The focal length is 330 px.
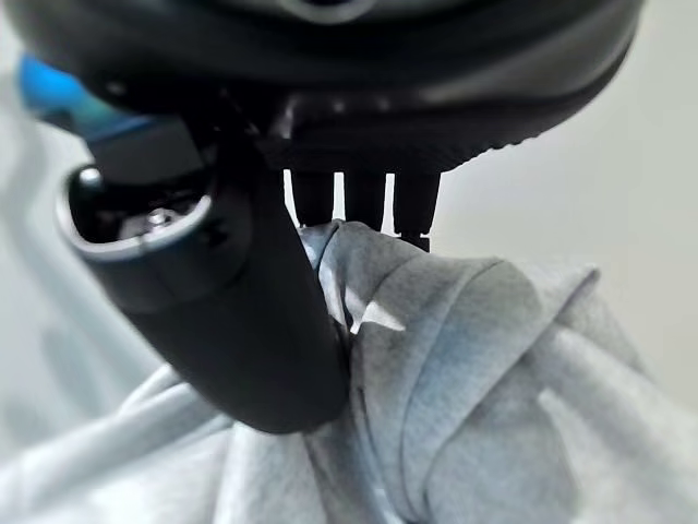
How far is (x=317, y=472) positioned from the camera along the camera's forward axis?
77mm

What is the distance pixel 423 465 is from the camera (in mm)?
72

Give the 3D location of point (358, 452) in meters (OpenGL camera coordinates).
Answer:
(0.002, -0.042, -0.077)

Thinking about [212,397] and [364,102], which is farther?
[212,397]

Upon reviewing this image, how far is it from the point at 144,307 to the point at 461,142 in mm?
63

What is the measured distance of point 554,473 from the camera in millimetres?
74

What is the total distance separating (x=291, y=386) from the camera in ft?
0.223

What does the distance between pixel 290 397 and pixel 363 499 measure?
31 mm

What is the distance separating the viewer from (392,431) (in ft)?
0.242

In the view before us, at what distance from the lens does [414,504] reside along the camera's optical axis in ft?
0.240

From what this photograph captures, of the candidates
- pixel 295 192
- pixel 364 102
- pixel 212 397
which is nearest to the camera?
pixel 364 102

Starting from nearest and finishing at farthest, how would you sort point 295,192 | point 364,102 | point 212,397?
point 364,102 < point 212,397 < point 295,192

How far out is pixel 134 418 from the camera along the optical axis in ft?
0.280

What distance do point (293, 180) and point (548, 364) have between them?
95mm

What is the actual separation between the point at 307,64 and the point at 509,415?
3.20 inches

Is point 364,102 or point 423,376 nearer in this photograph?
point 364,102

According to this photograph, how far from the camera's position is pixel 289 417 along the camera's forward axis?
72 mm

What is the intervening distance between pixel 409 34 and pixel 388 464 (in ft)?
0.262

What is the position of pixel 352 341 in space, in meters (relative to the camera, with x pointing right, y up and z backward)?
(0.001, -0.018, -0.087)

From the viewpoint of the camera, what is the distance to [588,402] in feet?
0.255

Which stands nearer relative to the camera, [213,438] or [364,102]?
[364,102]

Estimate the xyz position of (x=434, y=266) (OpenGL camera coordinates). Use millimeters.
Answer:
(24, 2, -91)
